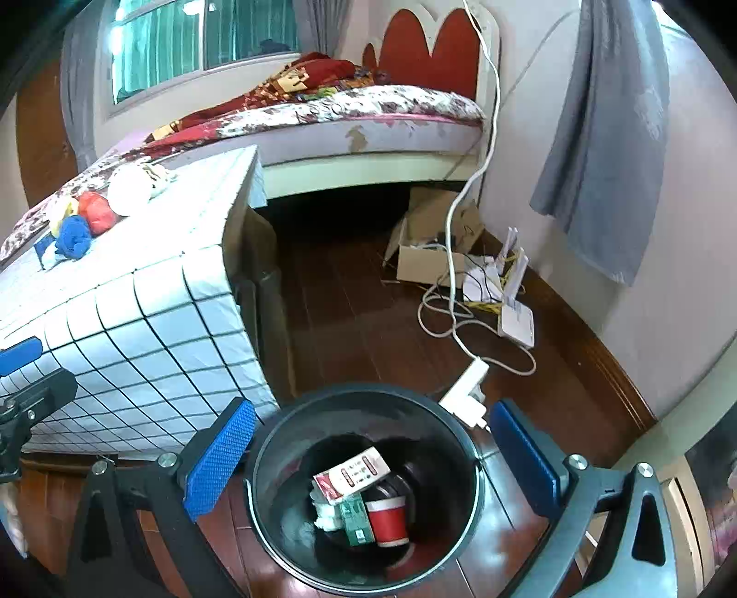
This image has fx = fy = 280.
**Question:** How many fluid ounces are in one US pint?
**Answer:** There are 16 fluid ounces in one US pint.

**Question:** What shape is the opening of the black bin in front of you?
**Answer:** Round, like a circle

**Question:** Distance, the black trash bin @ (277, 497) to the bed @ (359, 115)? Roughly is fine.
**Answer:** 33 inches.

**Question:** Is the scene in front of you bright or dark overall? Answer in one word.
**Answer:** Bright

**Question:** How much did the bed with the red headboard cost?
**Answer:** I can't tell what the bed cost from a photo.

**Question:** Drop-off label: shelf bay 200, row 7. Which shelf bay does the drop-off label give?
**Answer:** The label gives shelf bay 200.

